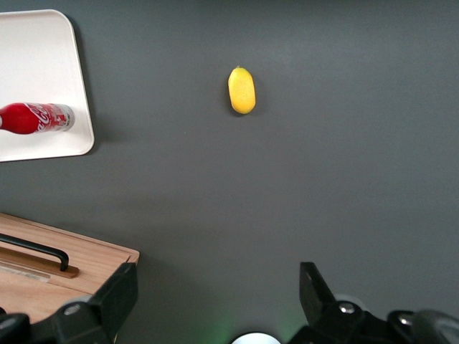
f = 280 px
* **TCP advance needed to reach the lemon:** 364mm.
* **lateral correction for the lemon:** Right.
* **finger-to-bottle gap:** 410mm.
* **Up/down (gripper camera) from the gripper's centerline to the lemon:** Up.
